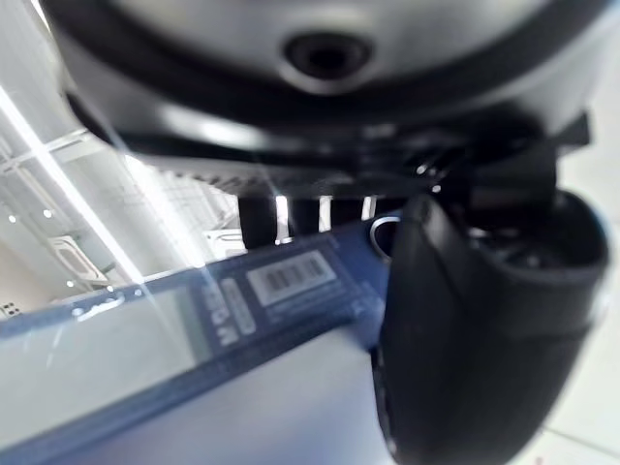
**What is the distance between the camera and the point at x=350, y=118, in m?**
0.046 m

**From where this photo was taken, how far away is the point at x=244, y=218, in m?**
0.095 m

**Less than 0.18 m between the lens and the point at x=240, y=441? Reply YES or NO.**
YES

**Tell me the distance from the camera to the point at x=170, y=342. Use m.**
0.071 m

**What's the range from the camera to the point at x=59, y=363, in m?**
0.066 m

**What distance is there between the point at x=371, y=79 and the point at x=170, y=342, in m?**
0.072 m

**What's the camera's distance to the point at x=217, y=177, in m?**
0.061 m

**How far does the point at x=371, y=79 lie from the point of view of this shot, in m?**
0.044 m

